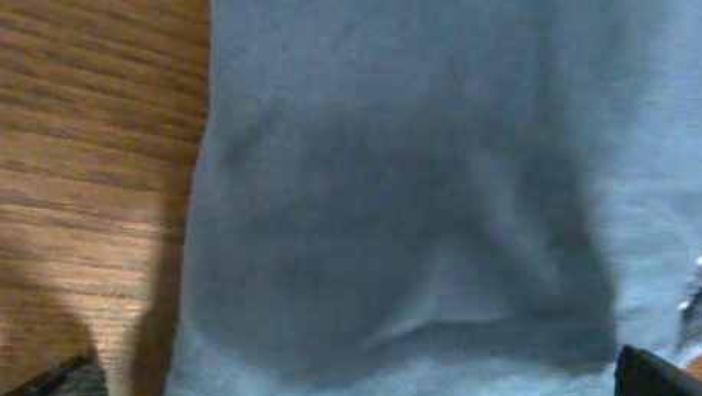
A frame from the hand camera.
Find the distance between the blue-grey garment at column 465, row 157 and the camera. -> about 107 mm
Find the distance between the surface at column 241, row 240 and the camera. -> about 98 mm
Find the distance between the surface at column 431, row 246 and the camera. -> about 109 mm
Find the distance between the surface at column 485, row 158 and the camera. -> about 109 mm
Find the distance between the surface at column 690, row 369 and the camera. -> about 183 mm
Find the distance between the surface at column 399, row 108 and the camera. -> about 101 mm
